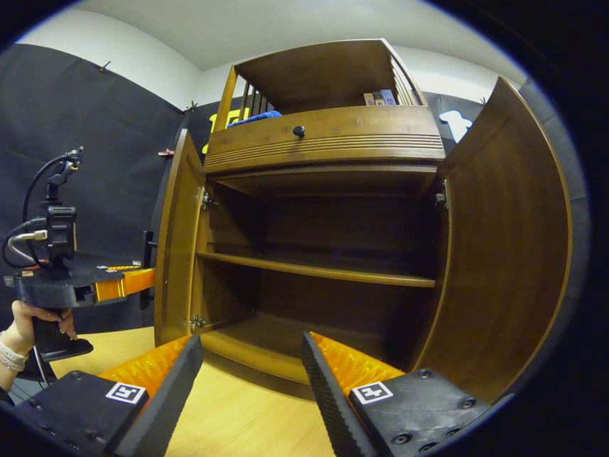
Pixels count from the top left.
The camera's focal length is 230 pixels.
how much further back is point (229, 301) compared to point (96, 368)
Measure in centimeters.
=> about 36.6 cm
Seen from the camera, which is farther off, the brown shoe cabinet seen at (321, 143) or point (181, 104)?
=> point (181, 104)
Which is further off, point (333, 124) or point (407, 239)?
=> point (407, 239)
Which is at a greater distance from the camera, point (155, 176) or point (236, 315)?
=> point (155, 176)
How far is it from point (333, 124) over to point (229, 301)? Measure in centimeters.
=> about 61.6 cm
